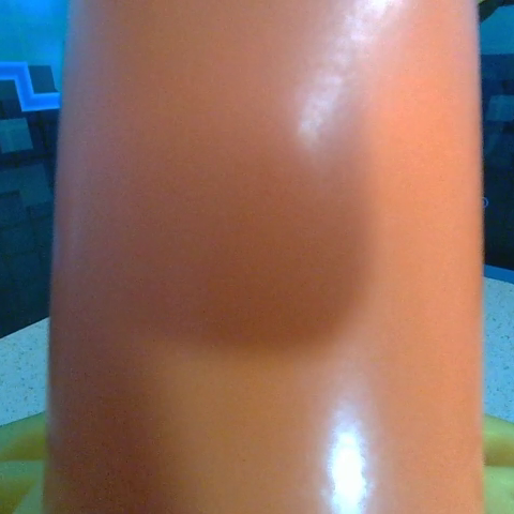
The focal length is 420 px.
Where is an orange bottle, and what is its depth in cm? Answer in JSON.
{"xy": [267, 275], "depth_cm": 4.3}
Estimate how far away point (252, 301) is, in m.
0.043
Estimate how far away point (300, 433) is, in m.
0.043
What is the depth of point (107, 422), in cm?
4.5
